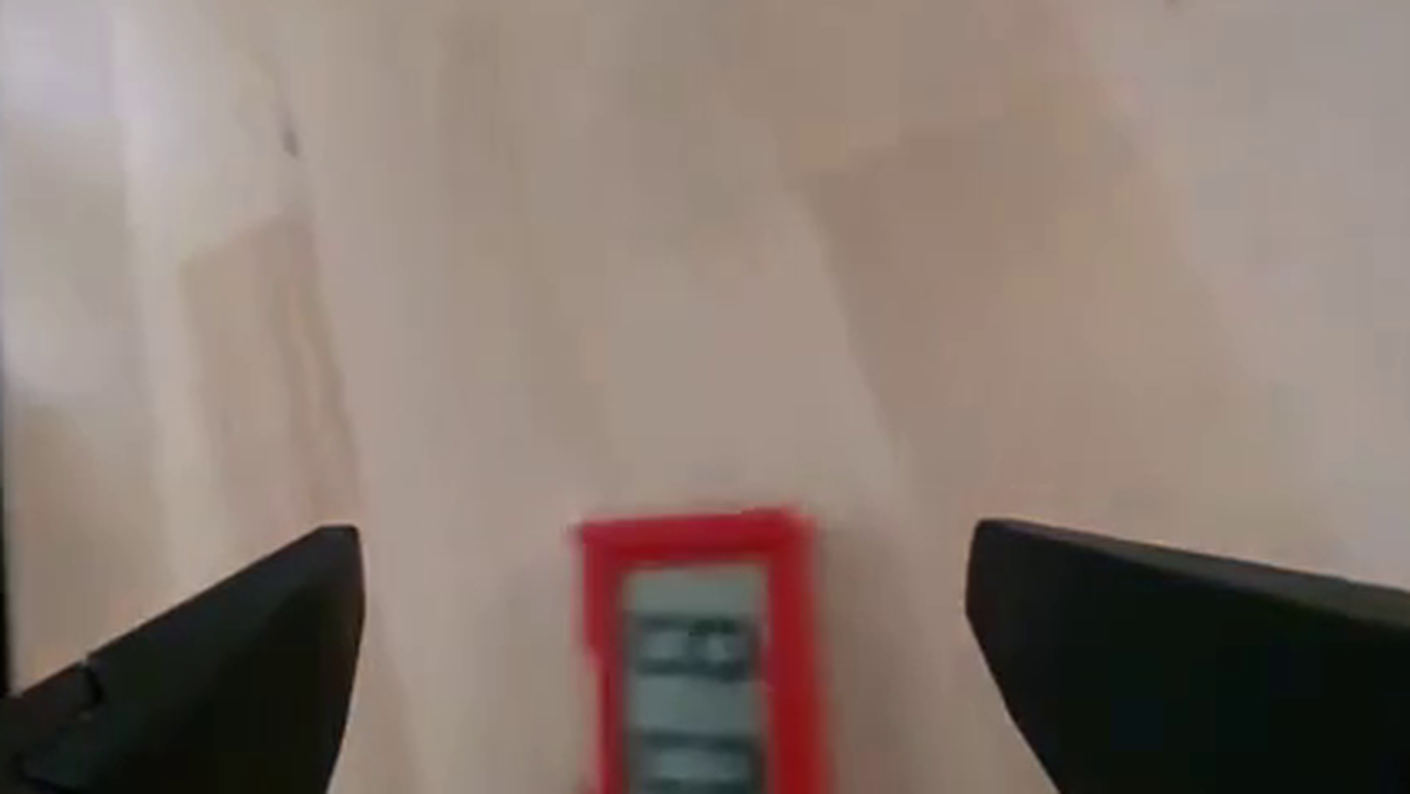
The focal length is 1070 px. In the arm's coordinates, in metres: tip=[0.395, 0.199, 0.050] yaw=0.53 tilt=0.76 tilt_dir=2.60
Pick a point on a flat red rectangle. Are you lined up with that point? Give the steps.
Flat red rectangle: pixel (696, 742)
Where the gripper would land if it went straight down: (793, 611)
Gap right in the picture ≈ -0.015 m
Gap up in the picture ≈ -0.018 m
Picture right, in the arm's axes = (cos(yaw), sin(yaw)) = (cos(0.53), sin(0.53)) = (0.863, 0.506)
Picture up, in the arm's axes = (-sin(yaw), cos(yaw)) = (-0.506, 0.863)
Move = gap right × picture right + gap up × picture up = -0.015 × (0.863, 0.506) + (-0.018) × (-0.506, 0.863) = (-0.004, -0.023) m
New position = tip + move = (0.395, 0.199) + (-0.004, -0.023) = (0.391, 0.176) m
Distance to move = √((-0.004)² + (-0.023)²) = 0.023 m
Lined up (within 0.02 m)? 0.023 ≥ 0.02, so no
